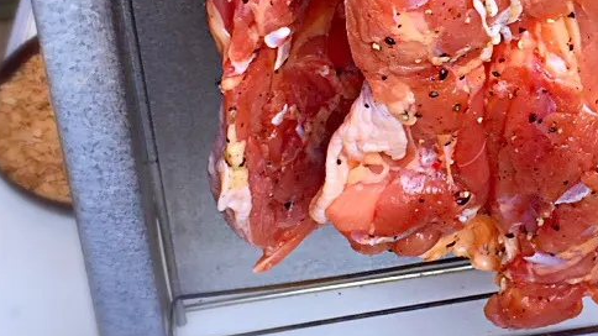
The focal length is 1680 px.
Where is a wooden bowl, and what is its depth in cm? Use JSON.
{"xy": [21, 129], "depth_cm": 84.4}
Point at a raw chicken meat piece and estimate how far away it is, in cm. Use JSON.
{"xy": [501, 48], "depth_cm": 65.6}
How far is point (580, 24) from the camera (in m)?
0.652
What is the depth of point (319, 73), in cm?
68.9
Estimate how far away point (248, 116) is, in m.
0.668
